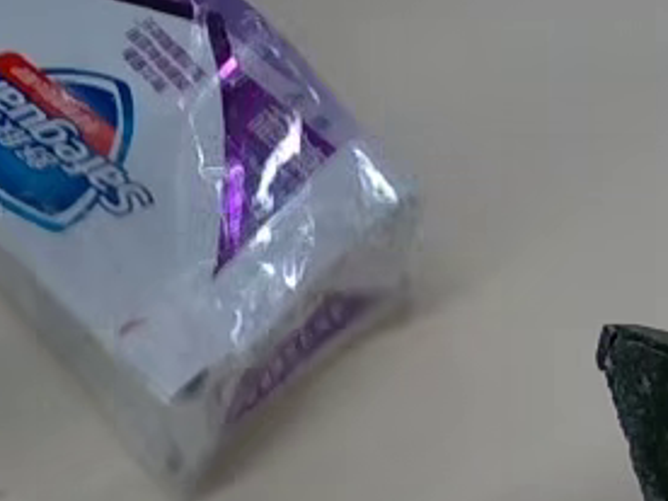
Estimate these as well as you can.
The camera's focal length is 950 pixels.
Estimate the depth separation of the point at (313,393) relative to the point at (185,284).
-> 0.022 metres
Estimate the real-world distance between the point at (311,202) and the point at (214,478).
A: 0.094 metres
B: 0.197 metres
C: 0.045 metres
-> C
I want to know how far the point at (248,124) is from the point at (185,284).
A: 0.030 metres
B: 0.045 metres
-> A
